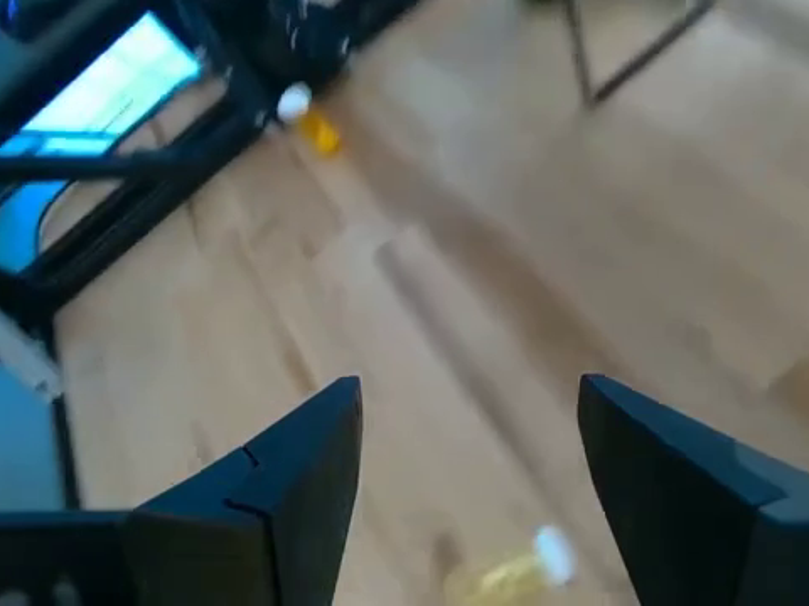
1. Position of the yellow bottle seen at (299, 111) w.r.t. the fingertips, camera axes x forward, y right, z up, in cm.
(35.5, -12.0, 18.2)
